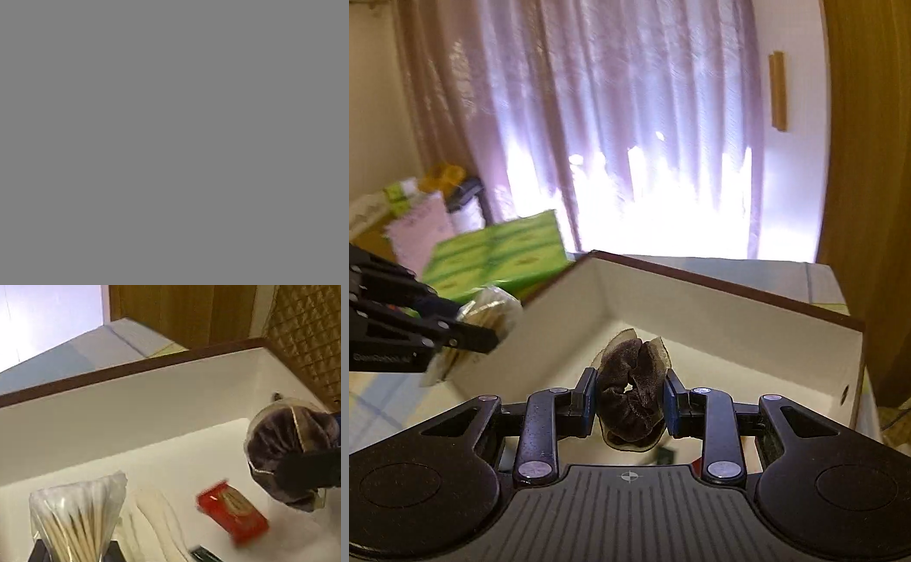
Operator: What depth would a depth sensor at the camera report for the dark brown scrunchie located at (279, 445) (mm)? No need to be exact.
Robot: 193mm
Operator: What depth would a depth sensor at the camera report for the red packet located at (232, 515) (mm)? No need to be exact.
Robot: 350mm
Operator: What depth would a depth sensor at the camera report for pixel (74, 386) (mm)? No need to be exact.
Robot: 341mm
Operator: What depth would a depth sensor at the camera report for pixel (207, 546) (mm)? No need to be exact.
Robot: 351mm
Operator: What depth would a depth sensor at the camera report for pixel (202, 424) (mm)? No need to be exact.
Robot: 457mm
